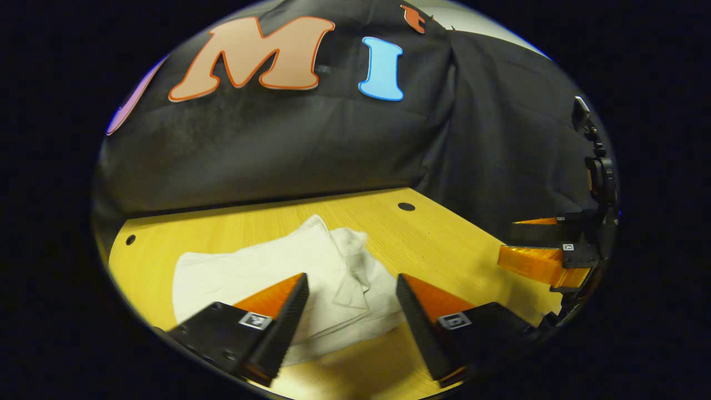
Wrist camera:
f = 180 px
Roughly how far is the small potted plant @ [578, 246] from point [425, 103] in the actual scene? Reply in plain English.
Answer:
I'd need a view that shows the small potted plant, and this one doesn't.
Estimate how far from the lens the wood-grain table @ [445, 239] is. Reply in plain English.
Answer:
The camera is 374 millimetres from the wood-grain table @ [445, 239].
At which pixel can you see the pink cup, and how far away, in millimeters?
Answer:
I can't see the pink cup here.
